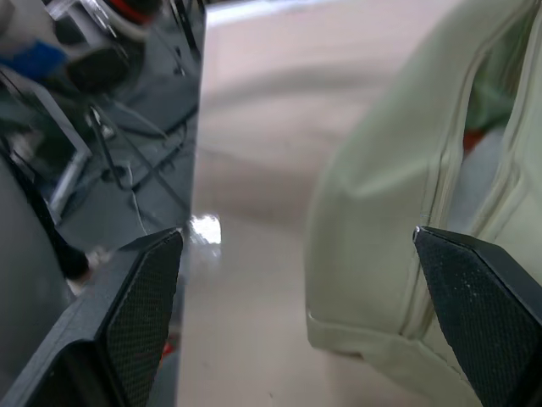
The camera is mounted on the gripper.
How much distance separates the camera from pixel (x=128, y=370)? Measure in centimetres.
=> About 6.4 centimeters
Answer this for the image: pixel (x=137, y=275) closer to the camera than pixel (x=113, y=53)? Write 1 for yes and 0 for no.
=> 1
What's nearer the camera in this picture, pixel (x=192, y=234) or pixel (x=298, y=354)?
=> Pixel (x=298, y=354)
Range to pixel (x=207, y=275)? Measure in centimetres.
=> About 27.8 centimeters
